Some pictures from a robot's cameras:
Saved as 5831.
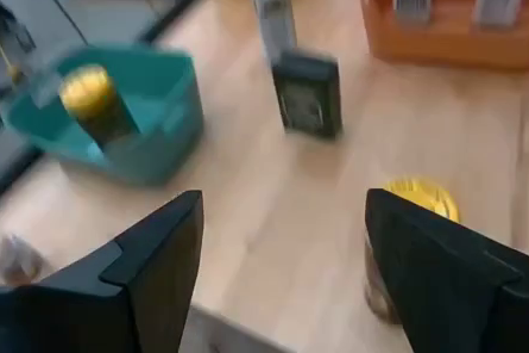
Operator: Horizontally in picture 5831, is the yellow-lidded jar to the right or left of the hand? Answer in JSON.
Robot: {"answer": "left"}
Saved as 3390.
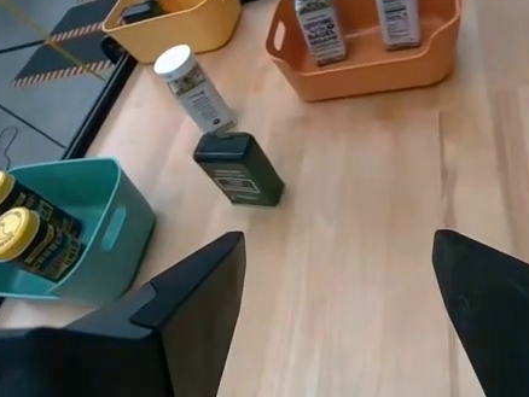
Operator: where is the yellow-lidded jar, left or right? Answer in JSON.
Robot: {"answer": "left"}
